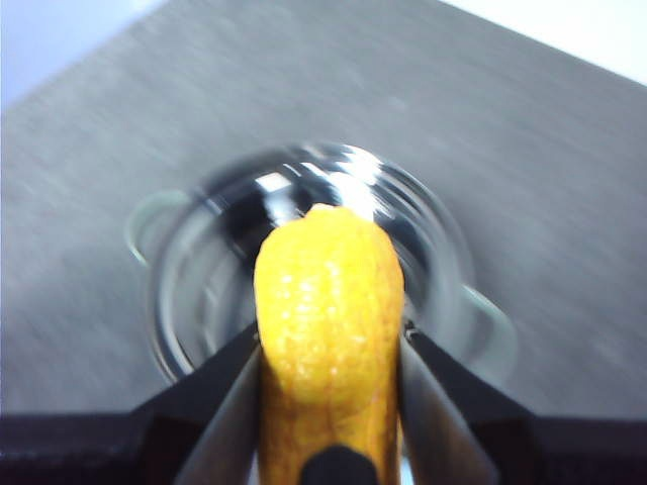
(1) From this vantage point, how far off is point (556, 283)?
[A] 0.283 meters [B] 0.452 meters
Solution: [B]
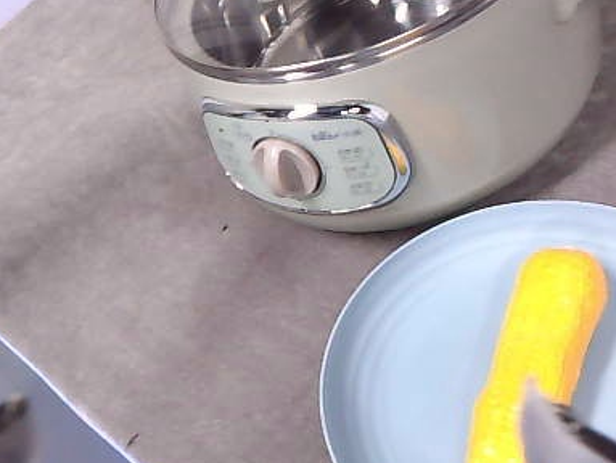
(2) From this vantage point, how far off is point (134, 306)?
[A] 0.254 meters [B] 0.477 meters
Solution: [B]
